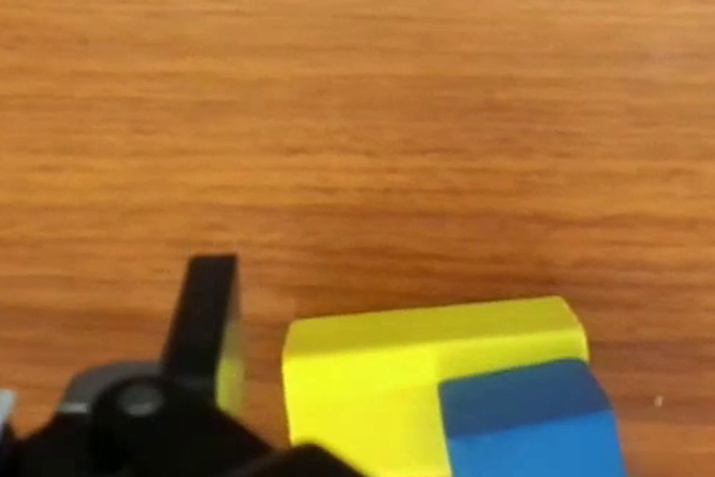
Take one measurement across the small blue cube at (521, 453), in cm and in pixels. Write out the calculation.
True size ≈ 2.9 cm
Opposite edges: (450, 467), (619, 436)
Size in the image = √((619 − 450)² + (467 − 436)²) = 172 px
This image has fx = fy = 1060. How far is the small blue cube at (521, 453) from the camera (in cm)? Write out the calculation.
Distance from the camera = focal length × true size ÷ size in the image = 1060 × 2.9 ÷ 172 = 17.9 cm
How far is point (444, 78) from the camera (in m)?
0.232
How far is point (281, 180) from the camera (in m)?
0.238
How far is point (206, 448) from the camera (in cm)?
10.4
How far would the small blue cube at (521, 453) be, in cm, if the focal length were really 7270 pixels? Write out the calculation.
Distance from the camera = focal length × true size ÷ size in the image = 7270 × 2.9 ÷ 172 = 122.6 cm
